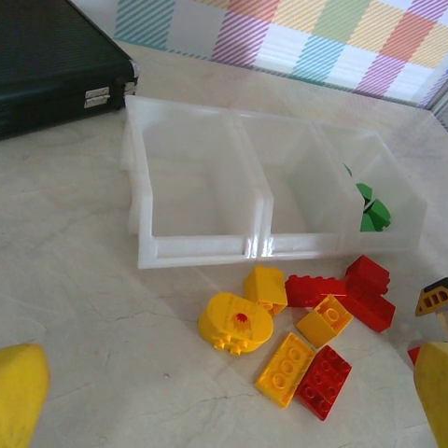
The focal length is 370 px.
Input: How far should I advance the hand so its fingertips are level with the yellow brick at (280, 378)? Use a full sentence.
Output: The along-axis distance from the fingertips to the yellow brick at (280, 378) works out to 16.7 centimetres.
Input: Estimate depth: the red lego at (321, 385). Use a full sentence.
Output: The z-distance from the camera to the red lego at (321, 385) is 32.8 centimetres.
Input: Report the horizontal and vertical correction that brings the gripper in line with the yellow brick at (280, 378). Use a full sentence.
Output: Lining up the fingers on the yellow brick at (280, 378) means moving them 4.7 centimetres to the right and 19.6 centimetres down.
Input: What up/down adjustment of the end effector, in its own frame, centers it on the red lego at (321, 385)? Use a full sentence.
Output: In end-effector coordinates, the vertical delta from the gripper's pointing axis to the red lego at (321, 385) is 20.0 centimetres down.
